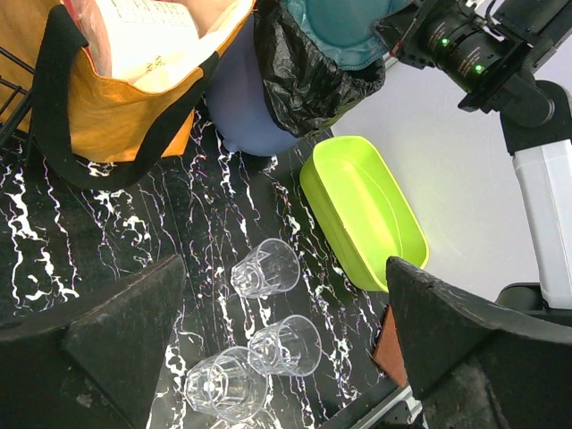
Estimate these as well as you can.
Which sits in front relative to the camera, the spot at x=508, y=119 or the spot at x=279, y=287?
The spot at x=508, y=119
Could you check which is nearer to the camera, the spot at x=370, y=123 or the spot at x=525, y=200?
The spot at x=525, y=200
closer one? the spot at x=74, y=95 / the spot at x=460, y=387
The spot at x=460, y=387
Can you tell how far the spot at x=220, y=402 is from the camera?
Approximately 46.7cm
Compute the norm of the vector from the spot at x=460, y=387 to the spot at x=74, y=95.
Approximately 34.9cm
